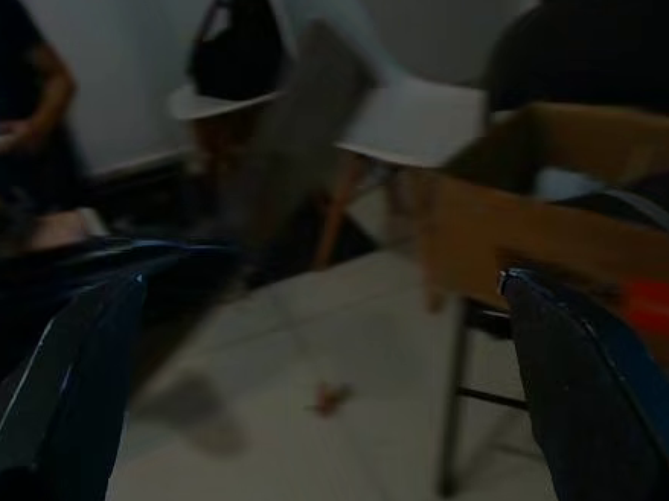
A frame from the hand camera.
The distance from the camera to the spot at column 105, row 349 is 0.087 meters.
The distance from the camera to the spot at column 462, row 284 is 0.878 meters.
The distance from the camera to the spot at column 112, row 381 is 0.090 meters.
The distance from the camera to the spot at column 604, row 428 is 0.081 meters.
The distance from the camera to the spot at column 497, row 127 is 0.918 meters.
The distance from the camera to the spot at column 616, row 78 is 0.922 meters.
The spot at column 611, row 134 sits 0.891 meters from the camera.
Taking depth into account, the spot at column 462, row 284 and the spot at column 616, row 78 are 0.376 meters apart.
